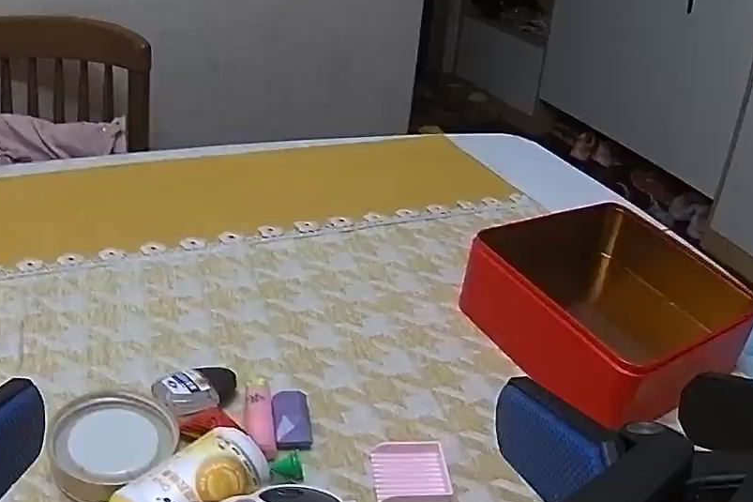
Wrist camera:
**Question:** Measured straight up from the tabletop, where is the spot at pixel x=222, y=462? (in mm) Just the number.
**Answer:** 46

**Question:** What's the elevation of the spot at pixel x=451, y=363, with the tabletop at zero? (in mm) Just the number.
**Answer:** 0

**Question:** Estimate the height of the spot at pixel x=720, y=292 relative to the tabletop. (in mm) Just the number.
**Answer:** 48

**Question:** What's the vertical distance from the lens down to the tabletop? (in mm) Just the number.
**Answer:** 320

